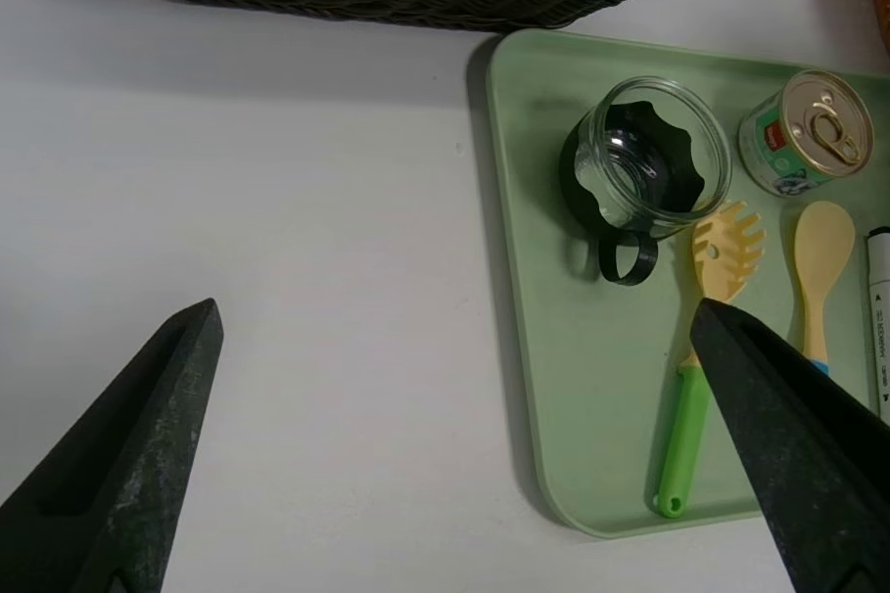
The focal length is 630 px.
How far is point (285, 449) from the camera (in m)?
0.270
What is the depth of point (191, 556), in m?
0.252
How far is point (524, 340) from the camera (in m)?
0.302
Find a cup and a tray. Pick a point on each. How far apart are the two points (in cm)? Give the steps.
Cup: pixel (646, 151), depth ≈ 33.1 cm
Tray: pixel (598, 327), depth ≈ 32.3 cm
Offset across the image ≈ 9.7 cm
Depth offset = 33.1 − 32.3 = 0.8 cm
Distance = √(offset across the image² + depth offset²) = √(9.7² + 0.8²) = 9.7 cm
